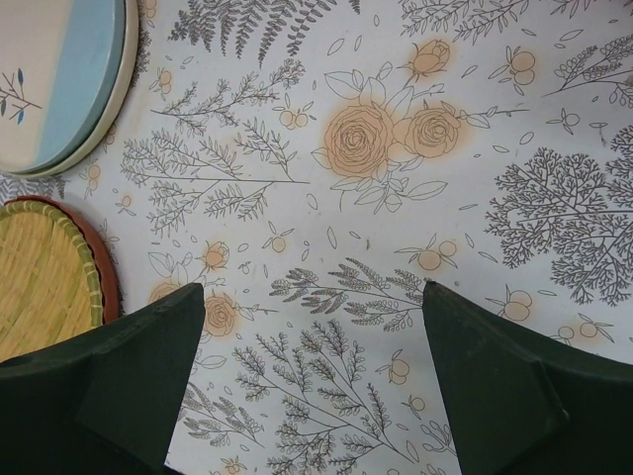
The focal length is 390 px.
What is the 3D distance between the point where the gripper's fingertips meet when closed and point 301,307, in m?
0.084

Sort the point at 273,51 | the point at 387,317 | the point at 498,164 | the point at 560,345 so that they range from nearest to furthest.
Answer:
the point at 560,345 < the point at 498,164 < the point at 387,317 < the point at 273,51

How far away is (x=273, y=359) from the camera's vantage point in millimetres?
237

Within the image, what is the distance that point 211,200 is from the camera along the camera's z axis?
0.257 meters

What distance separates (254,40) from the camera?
0.246 m

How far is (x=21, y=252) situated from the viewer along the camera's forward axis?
312mm

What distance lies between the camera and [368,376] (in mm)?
215

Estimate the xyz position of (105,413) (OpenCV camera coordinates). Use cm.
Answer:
(-4.4, 3.5, 7.9)

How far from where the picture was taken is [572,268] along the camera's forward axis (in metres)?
0.178

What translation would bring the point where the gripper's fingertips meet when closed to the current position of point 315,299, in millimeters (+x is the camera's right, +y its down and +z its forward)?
(0, 14, 78)

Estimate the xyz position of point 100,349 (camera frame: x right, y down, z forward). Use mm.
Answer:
(-46, 23, 82)

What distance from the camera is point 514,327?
97mm

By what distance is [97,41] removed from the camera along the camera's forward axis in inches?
10.75

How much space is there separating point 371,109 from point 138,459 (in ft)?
0.626

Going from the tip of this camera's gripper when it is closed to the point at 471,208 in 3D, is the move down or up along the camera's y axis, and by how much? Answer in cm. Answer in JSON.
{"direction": "up", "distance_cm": 3.6}

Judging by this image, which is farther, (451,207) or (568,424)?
(451,207)

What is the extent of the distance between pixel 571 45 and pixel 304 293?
0.600 ft

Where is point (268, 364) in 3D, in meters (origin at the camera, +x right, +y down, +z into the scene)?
(-0.030, 0.076, 0.239)

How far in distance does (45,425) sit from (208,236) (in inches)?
7.89

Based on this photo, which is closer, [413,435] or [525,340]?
[525,340]

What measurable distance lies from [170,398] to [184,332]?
0.020 m

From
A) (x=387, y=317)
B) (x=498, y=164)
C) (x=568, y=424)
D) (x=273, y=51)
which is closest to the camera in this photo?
(x=568, y=424)

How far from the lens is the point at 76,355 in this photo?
78 millimetres

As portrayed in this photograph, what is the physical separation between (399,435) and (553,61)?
20.3 centimetres

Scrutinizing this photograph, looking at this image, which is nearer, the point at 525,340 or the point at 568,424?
the point at 568,424

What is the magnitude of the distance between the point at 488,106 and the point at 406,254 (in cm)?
8.5

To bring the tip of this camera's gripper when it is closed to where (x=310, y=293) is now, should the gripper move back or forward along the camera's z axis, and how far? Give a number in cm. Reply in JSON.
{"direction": "forward", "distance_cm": 7.9}
